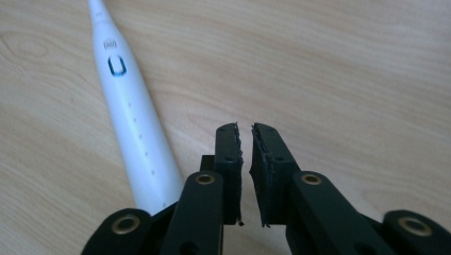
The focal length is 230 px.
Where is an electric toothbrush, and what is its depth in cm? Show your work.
Pixel: (130, 114)
Edges: (109, 111), (150, 99)
Span in pixels = √((150 - 109)² + (111 - 99)²) = 43 px
True span ≈ 2.4 cm
Depth = focal length · true span / span in pixels = 230 · 2.4 / 43 = 12.8 cm
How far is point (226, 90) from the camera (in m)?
0.153
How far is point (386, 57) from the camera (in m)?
0.160
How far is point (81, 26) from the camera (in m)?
0.177
